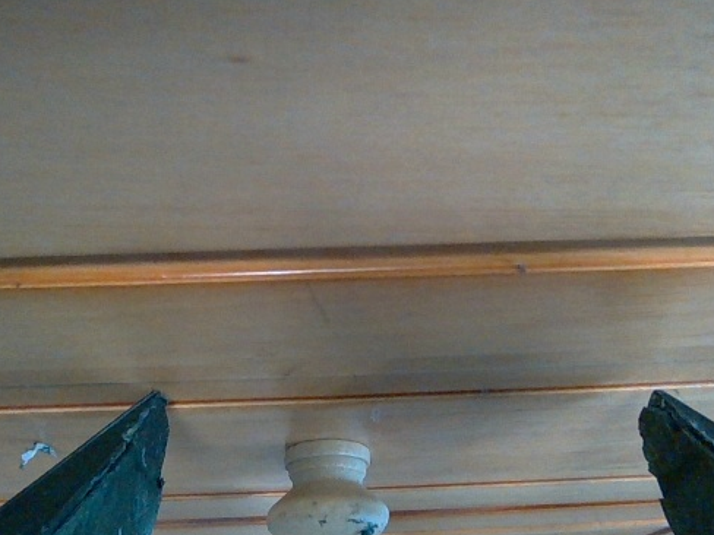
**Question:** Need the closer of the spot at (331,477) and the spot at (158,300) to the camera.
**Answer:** spot at (158,300)

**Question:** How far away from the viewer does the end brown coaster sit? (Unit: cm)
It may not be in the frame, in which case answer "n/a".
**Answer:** n/a

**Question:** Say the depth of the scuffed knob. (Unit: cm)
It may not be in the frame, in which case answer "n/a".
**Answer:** 10.9

